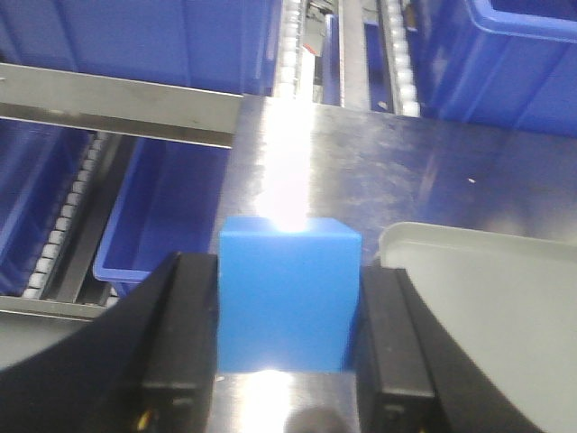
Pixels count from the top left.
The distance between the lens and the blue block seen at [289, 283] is 10.5 centimeters.
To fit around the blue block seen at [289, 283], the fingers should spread 3.3 centimeters.
